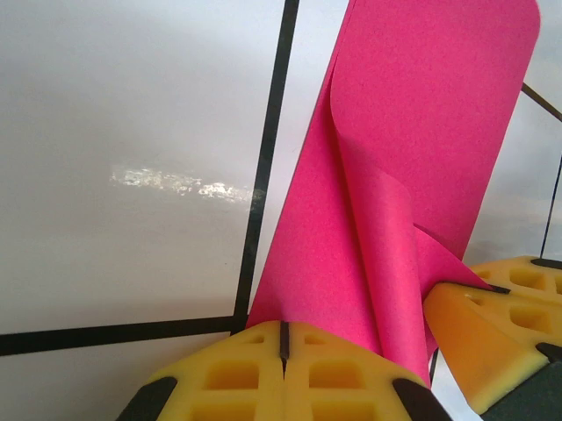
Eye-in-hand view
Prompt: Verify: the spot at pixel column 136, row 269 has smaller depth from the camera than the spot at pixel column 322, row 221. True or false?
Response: true

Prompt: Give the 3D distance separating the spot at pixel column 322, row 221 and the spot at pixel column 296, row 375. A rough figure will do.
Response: ~44 millimeters

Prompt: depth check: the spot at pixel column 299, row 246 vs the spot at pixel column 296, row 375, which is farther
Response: the spot at pixel column 299, row 246

